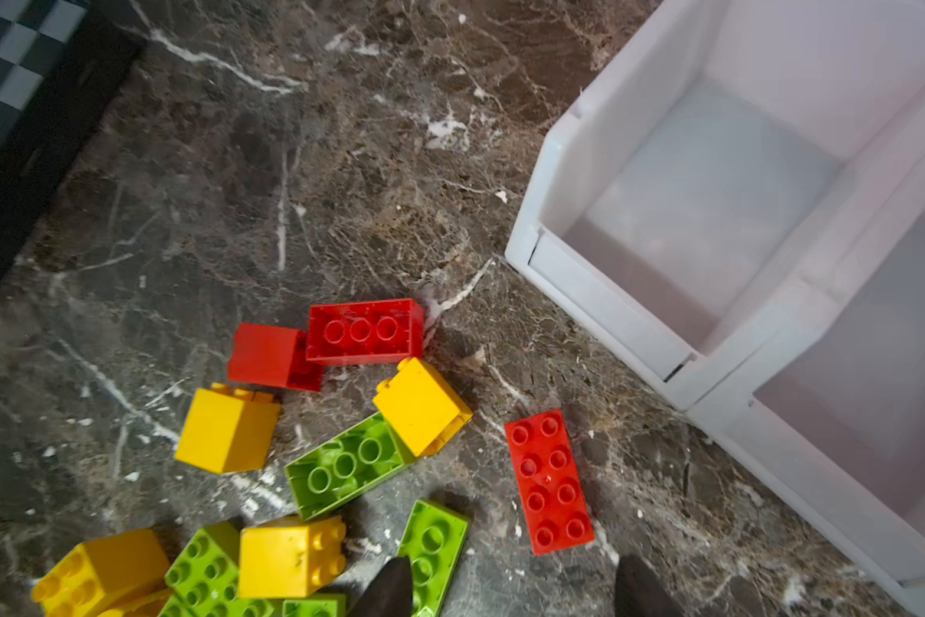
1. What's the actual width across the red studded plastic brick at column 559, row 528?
3.1 cm.
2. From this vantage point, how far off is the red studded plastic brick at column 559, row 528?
20.2 cm.
